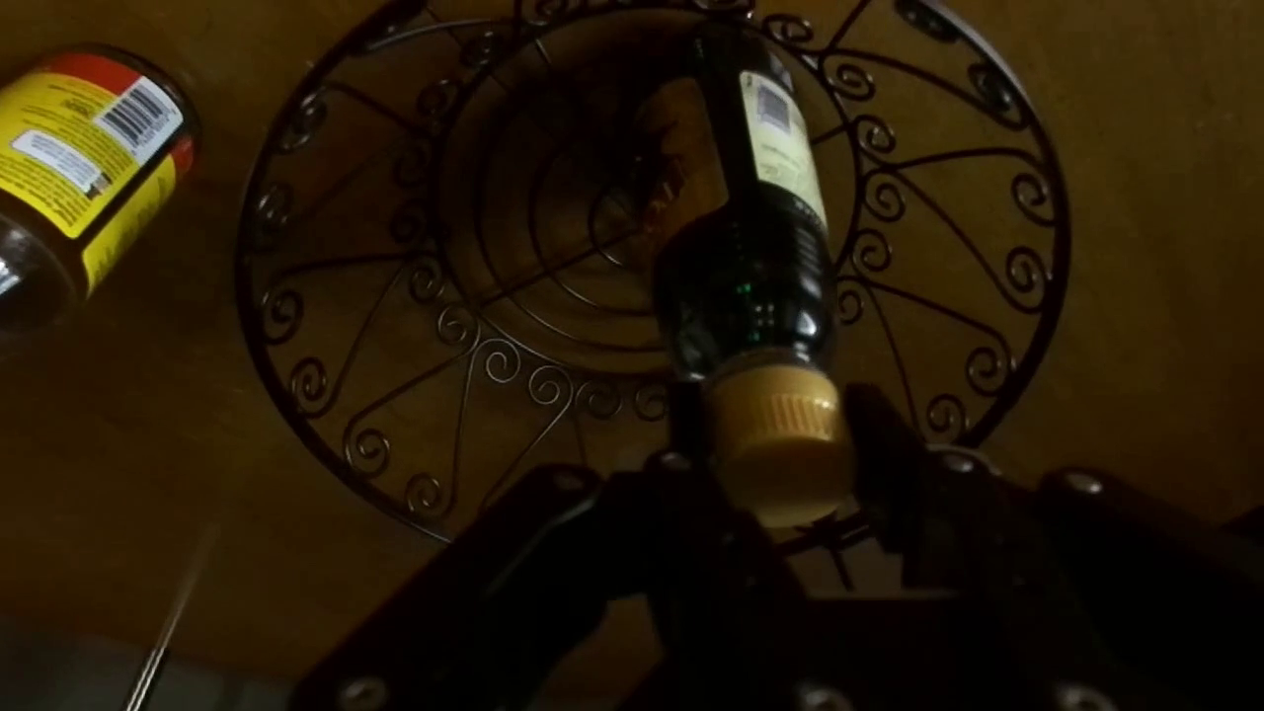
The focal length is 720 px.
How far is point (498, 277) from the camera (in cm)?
36.9
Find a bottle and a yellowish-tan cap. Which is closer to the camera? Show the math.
Bottle: at (735, 213), depth ≈ 19.2 cm
Yellowish-tan cap: at (778, 433), depth ≈ 15.0 cm
Comparison: 15.0 < 19.2
Answer: yellowish-tan cap
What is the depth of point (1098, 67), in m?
0.328
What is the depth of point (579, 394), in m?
0.419
